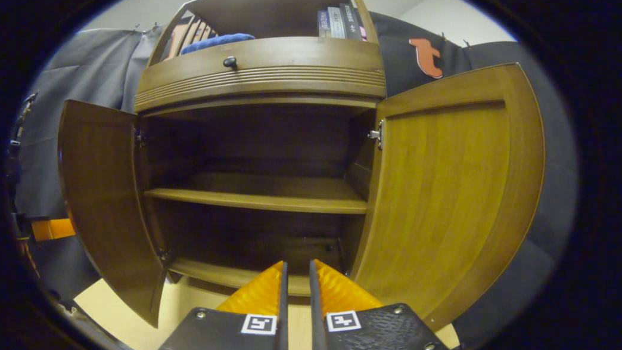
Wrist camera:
**How much is the distance from the shoe cabinet seen at (x=263, y=72) to the inner shelf seen at (x=263, y=198)?**
27.8 cm

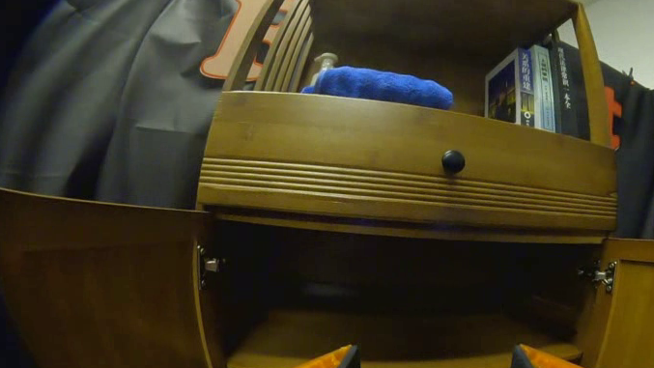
**How much is the distance from the wooden shoe cabinet seen at (x=400, y=174) to the black knob seen at (x=453, y=161)?**
5.6 cm

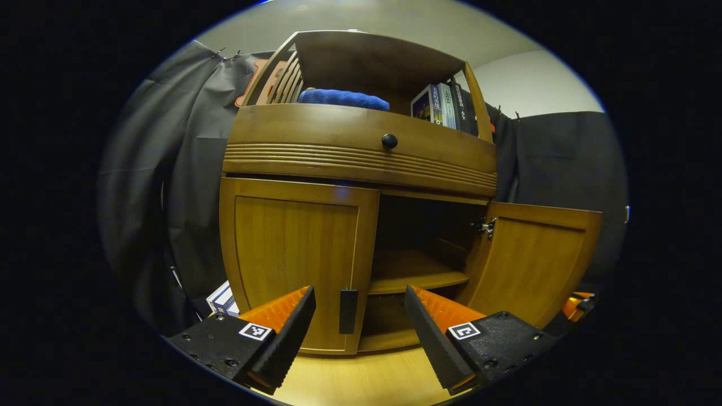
**How much is the distance from the shelf seen at (x=417, y=276) to the spot at pixel (x=396, y=162)?**
28.5 cm

